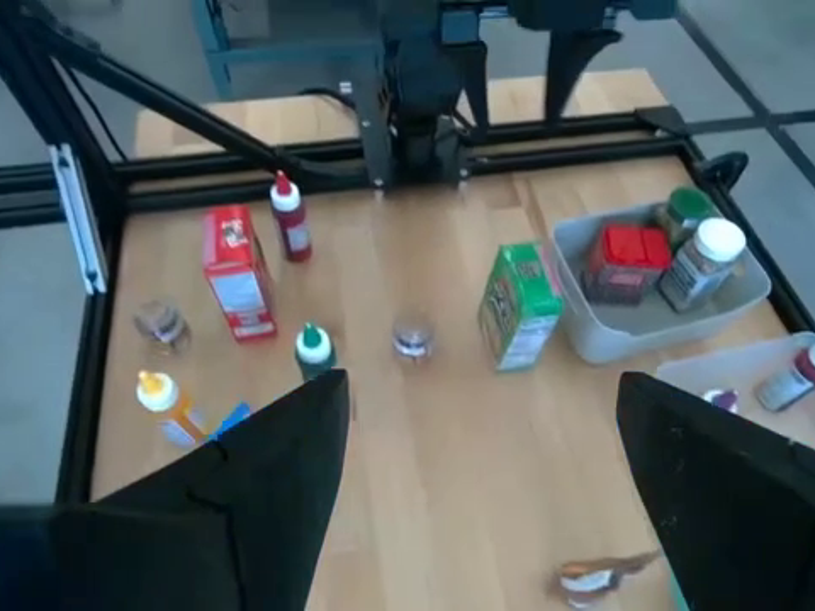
Input: Give me the fingertip distance to the yellow bottle. (in m) Round it.
Output: Approximately 0.39 metres.
